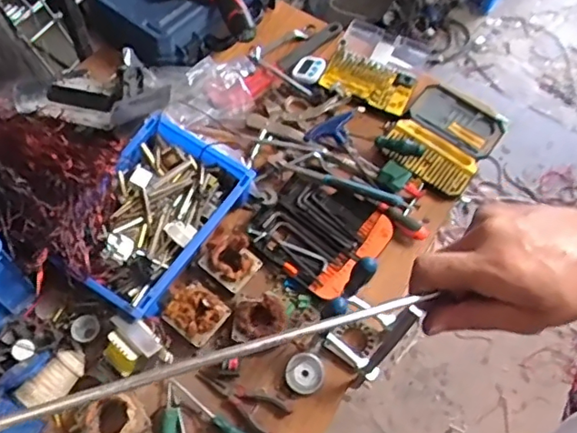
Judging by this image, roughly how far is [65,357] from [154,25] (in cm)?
67.0

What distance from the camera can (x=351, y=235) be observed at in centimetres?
100.0

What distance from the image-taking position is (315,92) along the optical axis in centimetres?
115.3

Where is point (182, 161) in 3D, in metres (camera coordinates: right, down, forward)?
(-0.186, -0.096, 0.963)

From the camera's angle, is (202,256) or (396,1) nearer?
(202,256)

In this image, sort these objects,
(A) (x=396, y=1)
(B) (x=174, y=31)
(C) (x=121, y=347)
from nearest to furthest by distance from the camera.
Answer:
(C) (x=121, y=347), (B) (x=174, y=31), (A) (x=396, y=1)

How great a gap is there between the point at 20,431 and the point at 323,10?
2.237 metres

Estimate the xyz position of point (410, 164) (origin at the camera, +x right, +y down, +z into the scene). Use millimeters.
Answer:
(244, -105, 1095)

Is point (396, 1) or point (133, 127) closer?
point (133, 127)

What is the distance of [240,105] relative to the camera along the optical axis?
1123mm

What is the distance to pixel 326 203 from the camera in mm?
1030

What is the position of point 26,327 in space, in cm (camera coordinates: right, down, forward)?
(-40.4, 17.2, 85.0)

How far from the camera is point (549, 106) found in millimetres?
2445

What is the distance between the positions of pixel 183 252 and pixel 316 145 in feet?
1.230

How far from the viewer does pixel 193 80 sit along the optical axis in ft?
3.657

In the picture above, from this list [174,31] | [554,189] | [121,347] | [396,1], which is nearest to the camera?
[121,347]

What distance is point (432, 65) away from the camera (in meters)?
2.574

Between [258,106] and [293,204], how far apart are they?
0.758ft

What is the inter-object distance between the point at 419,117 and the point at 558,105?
168.5cm

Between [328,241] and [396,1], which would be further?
[396,1]

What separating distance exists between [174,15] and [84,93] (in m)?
0.278

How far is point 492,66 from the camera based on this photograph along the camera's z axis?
262.6 centimetres

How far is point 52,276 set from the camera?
0.903 meters
